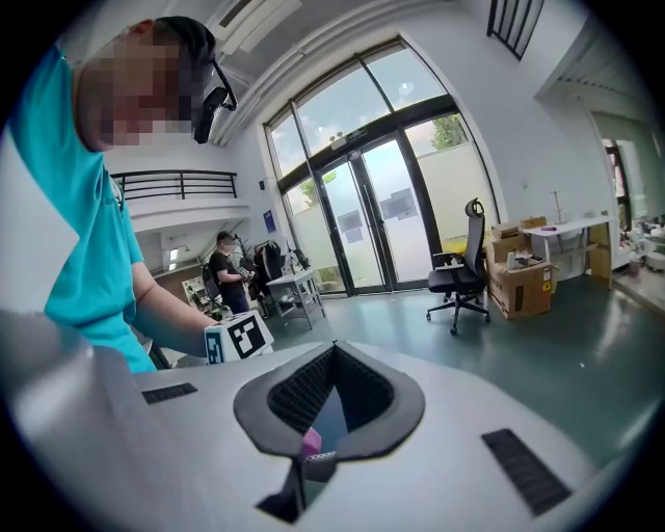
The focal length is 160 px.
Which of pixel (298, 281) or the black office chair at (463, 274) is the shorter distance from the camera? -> The black office chair at (463, 274).
